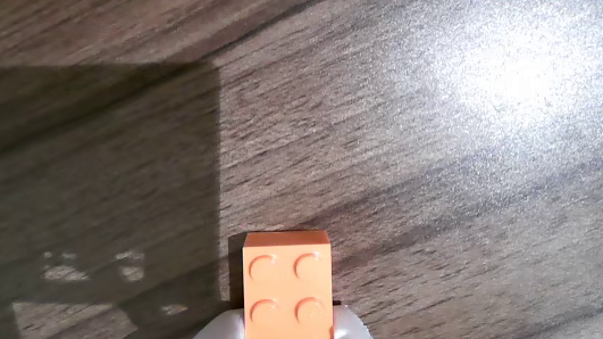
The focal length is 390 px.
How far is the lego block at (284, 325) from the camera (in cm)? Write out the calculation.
True span ≈ 1.9 cm
Opposite edges: (246, 326), (332, 324)
Span in the image = √((332 − 246)² + (326 − 324)²) = 86 px
Distance = focal length × true span ÷ span in the image = 390 × 1.9 ÷ 86 = 8.6 cm
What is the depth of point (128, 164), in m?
0.10
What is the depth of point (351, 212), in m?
0.09
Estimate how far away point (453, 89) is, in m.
0.09
